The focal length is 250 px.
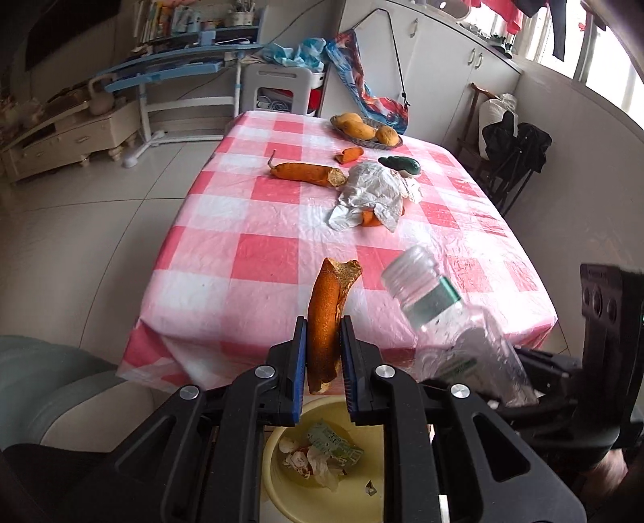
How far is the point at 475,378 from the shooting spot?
0.105m

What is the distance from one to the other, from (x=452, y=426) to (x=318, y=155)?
0.374m

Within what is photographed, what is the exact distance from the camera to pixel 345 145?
0.399 m

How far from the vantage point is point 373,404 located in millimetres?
66

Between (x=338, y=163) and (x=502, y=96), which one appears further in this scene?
(x=502, y=96)

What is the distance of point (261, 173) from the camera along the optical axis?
29.6 centimetres

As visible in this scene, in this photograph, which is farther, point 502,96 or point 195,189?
point 502,96

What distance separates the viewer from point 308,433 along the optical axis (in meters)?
0.407

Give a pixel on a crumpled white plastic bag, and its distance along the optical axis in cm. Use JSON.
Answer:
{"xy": [372, 193], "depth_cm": 28.1}

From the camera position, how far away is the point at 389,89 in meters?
1.019

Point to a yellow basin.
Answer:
(282, 483)

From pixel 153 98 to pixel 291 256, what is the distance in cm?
158.6

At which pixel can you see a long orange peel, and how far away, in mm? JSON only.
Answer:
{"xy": [327, 318], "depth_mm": 113}

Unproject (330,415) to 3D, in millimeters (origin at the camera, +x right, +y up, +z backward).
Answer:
(20, -303, -422)

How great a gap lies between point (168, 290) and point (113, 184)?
1.190 metres

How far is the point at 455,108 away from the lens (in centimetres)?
109.2

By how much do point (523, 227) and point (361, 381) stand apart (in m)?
1.429

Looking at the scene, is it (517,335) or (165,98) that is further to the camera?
(165,98)

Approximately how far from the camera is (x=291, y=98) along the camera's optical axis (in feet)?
3.276

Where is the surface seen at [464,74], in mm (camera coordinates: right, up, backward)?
(809, 1056, -913)
